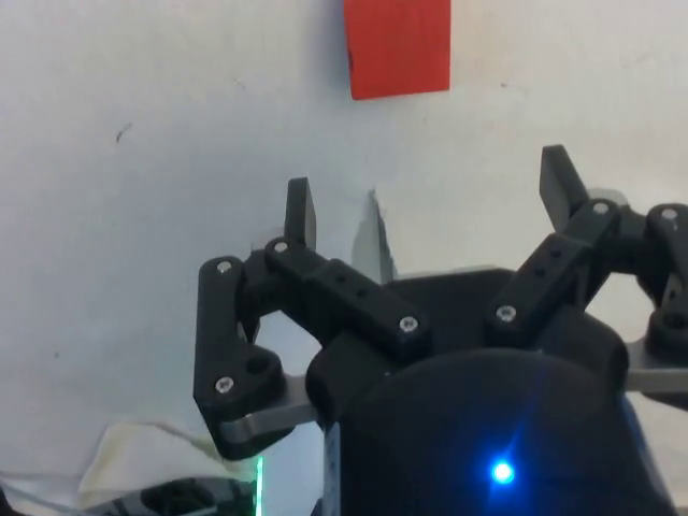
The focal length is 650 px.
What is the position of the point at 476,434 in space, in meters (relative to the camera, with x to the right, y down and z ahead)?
(0.021, 0.027, 0.108)

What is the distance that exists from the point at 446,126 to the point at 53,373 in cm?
36.0

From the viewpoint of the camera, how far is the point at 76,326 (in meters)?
0.487

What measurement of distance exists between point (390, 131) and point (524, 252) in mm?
131

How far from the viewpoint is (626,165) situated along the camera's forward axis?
407 mm

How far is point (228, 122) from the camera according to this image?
383mm

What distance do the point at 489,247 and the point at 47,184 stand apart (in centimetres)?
28.7

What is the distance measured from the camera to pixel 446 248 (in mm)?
444

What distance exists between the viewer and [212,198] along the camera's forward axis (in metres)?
0.416

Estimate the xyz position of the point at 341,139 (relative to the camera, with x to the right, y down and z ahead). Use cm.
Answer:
(-0.3, -7.8, 39.1)

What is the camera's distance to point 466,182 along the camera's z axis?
41.1 cm

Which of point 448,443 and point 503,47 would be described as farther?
point 503,47

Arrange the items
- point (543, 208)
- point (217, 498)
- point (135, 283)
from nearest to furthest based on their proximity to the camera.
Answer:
point (543, 208) → point (135, 283) → point (217, 498)

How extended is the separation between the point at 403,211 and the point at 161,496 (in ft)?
1.249

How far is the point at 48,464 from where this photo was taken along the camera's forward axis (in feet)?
1.966

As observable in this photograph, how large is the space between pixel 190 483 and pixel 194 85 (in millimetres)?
392

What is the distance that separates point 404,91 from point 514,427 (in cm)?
23.8

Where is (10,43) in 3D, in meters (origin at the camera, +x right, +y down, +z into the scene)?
(-0.180, -0.121, 0.353)

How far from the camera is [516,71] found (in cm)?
36.7

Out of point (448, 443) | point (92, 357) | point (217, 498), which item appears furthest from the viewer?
point (217, 498)

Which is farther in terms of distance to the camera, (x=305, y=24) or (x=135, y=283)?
(x=135, y=283)

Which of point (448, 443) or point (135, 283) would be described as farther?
point (135, 283)

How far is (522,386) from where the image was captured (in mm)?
114
